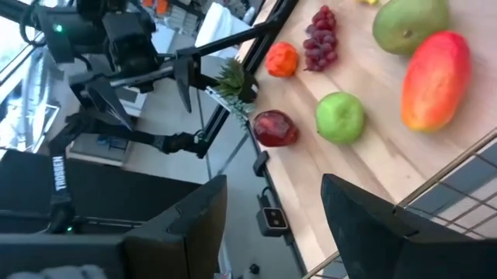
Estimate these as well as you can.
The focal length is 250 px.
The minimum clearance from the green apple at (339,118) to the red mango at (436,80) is 7.1cm.
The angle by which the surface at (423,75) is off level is 7 degrees.
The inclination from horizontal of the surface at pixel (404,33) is 64 degrees.
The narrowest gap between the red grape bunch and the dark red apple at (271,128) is 9.4cm.
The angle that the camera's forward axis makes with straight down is 60 degrees.
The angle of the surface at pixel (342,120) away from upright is 34 degrees.
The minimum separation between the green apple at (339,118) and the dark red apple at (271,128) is 10.2cm.
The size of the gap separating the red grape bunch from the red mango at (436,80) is 17.4cm.
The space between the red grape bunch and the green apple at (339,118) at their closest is 10.8cm.
